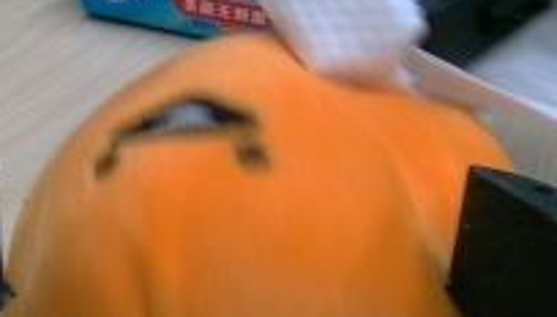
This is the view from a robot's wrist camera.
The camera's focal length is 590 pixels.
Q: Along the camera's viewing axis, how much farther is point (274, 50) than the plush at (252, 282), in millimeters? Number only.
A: 41
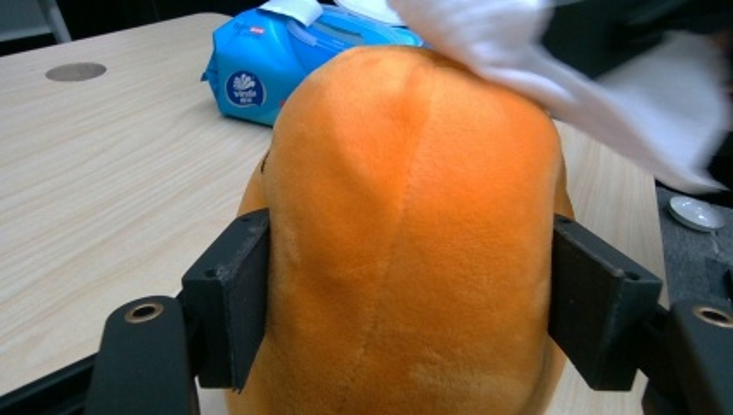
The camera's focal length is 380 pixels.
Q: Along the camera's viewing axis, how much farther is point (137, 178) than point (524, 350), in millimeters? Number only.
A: 174
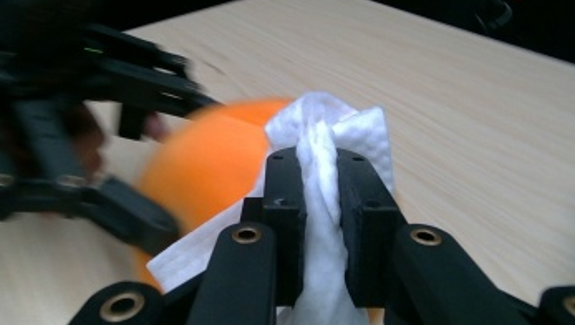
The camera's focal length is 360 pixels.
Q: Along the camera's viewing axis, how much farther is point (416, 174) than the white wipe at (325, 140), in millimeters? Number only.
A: 191
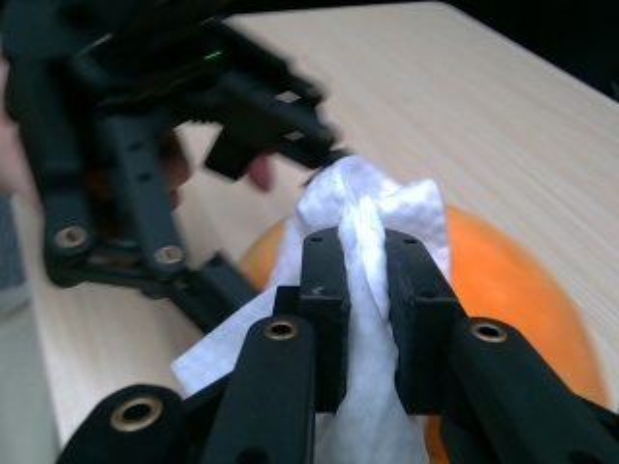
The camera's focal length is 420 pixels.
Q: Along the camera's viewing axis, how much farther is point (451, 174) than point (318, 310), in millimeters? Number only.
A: 270
